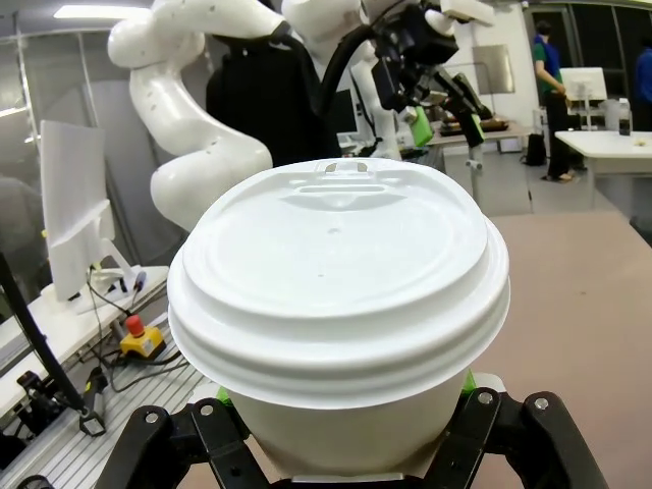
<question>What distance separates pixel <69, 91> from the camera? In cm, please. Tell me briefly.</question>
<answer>Pixel <69, 91> sits 244.1 centimetres from the camera.</answer>
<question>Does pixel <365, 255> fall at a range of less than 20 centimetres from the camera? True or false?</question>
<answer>True.</answer>
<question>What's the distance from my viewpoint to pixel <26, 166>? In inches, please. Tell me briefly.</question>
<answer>The camera is separated from pixel <26, 166> by 81.6 inches.</answer>
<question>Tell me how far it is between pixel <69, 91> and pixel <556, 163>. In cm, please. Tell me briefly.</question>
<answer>Pixel <69, 91> and pixel <556, 163> are 496.8 centimetres apart.</answer>
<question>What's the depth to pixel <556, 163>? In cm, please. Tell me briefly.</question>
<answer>From the lens, pixel <556, 163> is about 356.4 centimetres away.</answer>
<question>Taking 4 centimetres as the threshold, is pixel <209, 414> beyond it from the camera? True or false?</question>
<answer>True.</answer>
